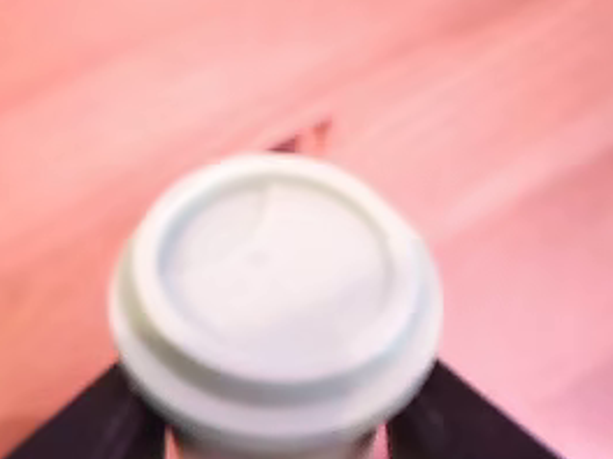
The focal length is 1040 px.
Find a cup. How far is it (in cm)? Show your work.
Position in the image: (275, 302)
Endpoints: (123, 255), (393, 414)
Apparent span = √((393 − 123)² + (414 − 255)²) = 313 px
True span ≈ 3.0 cm
Distance = focal length × true span ÷ apparent span = 1040 × 3.0 ÷ 313 = 10.0 cm
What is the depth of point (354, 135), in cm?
29.4
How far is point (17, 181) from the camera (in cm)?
28.7
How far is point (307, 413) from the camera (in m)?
0.095
